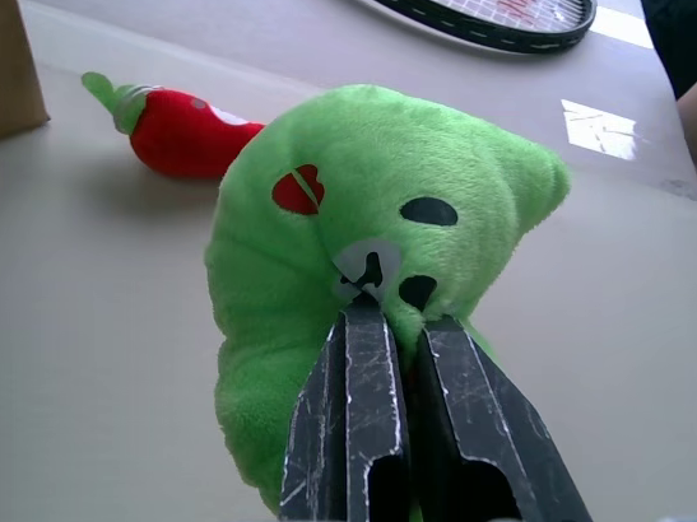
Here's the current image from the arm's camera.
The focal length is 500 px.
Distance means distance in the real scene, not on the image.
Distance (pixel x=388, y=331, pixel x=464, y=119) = 5.1 cm
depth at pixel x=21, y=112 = 26.2 cm
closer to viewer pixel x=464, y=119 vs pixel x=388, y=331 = Pixel x=388, y=331
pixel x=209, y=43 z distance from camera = 34.0 cm
